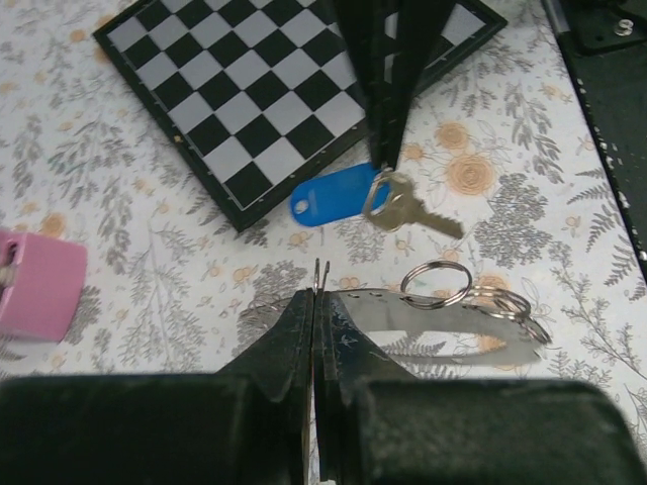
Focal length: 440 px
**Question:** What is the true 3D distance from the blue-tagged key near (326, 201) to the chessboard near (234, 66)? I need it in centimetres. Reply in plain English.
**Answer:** Between the blue-tagged key near (326, 201) and the chessboard near (234, 66), the distance is 30.6 centimetres.

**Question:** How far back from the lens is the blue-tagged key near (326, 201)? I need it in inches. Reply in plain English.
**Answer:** Along the camera's viewing axis, the blue-tagged key near (326, 201) is 7.8 inches out.

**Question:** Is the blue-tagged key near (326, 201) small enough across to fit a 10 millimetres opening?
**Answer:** no

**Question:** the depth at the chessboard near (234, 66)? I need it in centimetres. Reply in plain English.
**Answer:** The camera sees the chessboard near (234, 66) at a depth of 43.9 centimetres.

